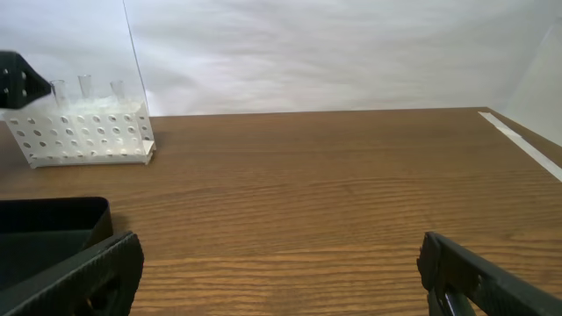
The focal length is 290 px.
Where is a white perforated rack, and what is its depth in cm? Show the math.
Pixel: (97, 132)
Opposite edges: (78, 103), (80, 164)
Apparent size = √((80 - 78)² + (164 - 103)²) = 61 px
Physical size ≈ 9.4 cm
Depth = focal length × physical size / apparent size = 290 × 9.4 / 61 = 44.7 cm
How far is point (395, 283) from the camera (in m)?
0.283
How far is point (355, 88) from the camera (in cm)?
62.6
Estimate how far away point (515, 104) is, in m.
0.676
